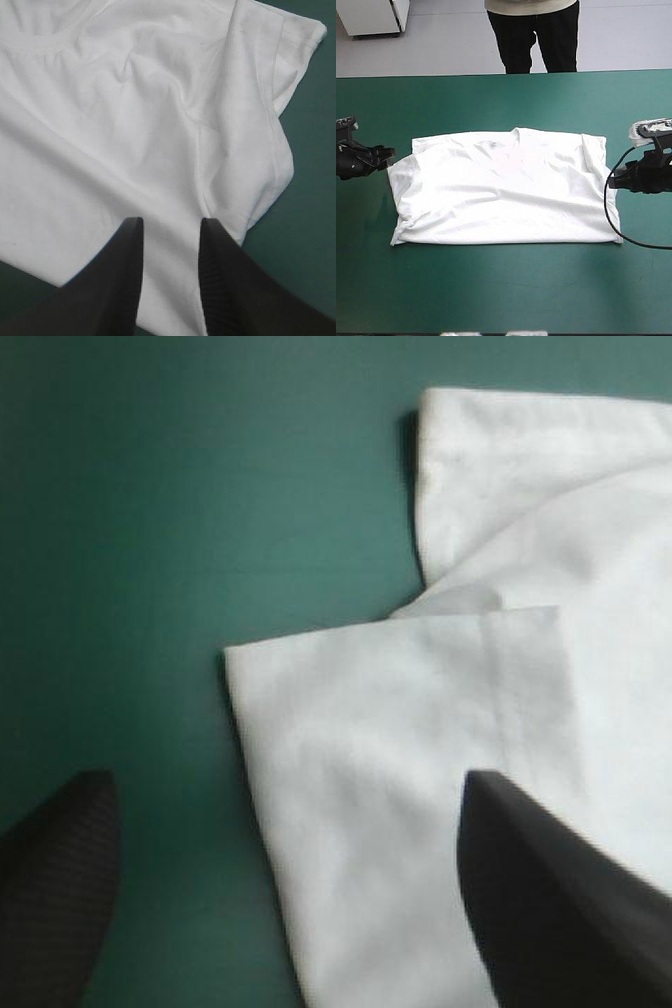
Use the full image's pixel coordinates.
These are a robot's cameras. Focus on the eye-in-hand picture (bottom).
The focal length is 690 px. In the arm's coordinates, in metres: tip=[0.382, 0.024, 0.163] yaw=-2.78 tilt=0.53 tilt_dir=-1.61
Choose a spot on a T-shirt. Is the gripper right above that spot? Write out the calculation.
T-shirt: at (406, 756)
Spot straight below the gripper: (232, 784)
Offset right in the picture ≈ 0.050 m
Offset up in the picture ≈ 0.006 m
Picture right, in the arm's axes = (cos(yaw), sin(yaw)) = (cos(-2.78), sin(-2.78)) = (-0.935, -0.354)
Picture up, in the arm's axes = (-sin(yaw), cos(yaw)) = (0.354, -0.935)
Move = offset right * picture right + offset up * picture up = 0.050 * (-0.935, -0.354) + 0.006 * (0.354, -0.935) = (-0.045, -0.023) m
New position = tip + move = (0.382, 0.024) + (-0.045, -0.023) = (0.337, 0.001) m
Length of the move = sqrt((-0.045)^2 + (-0.023)^2) = 0.051 m
Lined up (within 0.02 m)? 0.051 >= 0.02, so no
